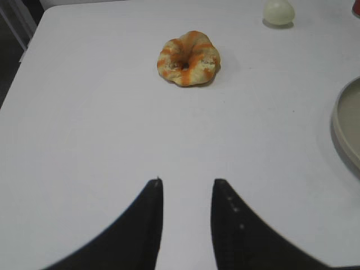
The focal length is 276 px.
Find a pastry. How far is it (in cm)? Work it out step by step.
Position in the image: (188, 58)
Endpoints: (158, 75), (216, 49)
Apparent span = √((216 − 158)² + (75 − 49)²) = 64 px
Actual span ≈ 9.7 cm
Distance = focal length × actual span / apparent span = 276 × 9.7 / 64 = 41.8 cm
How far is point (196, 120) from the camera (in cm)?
39.0
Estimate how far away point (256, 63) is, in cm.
45.9
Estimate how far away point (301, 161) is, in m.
0.347
